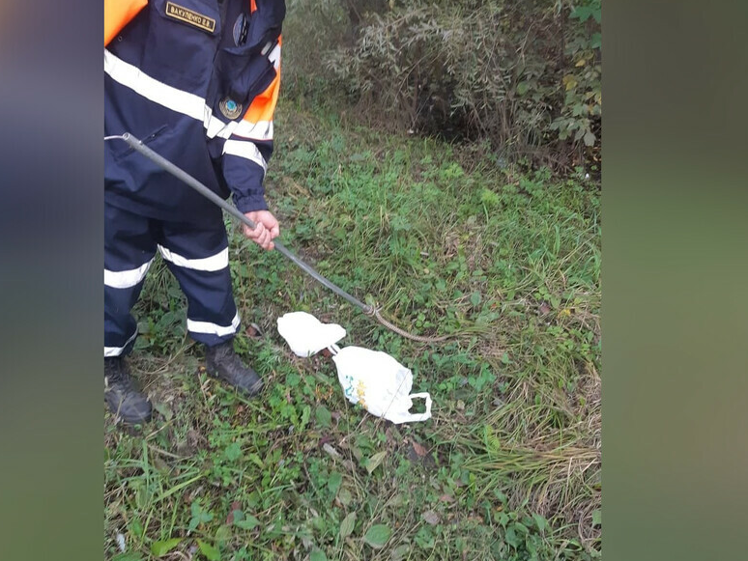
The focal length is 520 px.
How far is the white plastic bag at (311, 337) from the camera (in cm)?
135.4
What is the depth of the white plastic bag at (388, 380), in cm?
138.1
